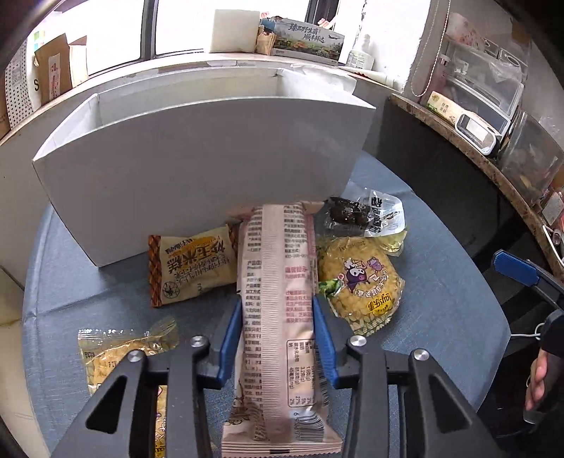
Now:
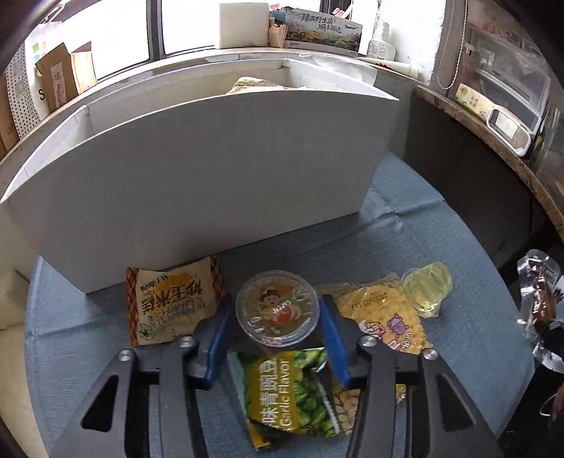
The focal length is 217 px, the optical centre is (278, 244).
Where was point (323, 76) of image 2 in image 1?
[311, 86]
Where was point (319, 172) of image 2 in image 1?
[314, 160]
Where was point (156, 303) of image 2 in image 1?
[183, 261]
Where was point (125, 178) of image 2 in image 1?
[175, 149]
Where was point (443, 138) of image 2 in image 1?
[414, 141]
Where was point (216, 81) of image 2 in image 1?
[219, 84]
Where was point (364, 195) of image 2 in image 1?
[344, 184]
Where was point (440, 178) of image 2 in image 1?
[411, 178]
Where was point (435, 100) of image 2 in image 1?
[407, 107]
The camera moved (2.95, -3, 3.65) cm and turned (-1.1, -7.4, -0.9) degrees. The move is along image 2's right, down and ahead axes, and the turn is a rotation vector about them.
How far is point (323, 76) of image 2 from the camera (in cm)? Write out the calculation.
Same point in image 1: (311, 86)
Lens distortion: too large to triangulate
Estimated depth: about 17.7 cm
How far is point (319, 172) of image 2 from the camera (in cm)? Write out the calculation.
Same point in image 1: (314, 160)
Lens distortion: small
Corrected for the turn = (314, 160) rotated by (1.1, 7.4, 0.9) degrees = (345, 153)
Parallax in x = 345 - 319 = 26 px
Pixels from centre = 345 - 278 = 67 px
Depth = (focal length * move right - pixels from centre * move ahead) / parallax = (217 * 2.95 - 67 * 3.65) / 26 = (640.15 - 244.55) / 26 = 395.6 / 26 = 15.2 cm
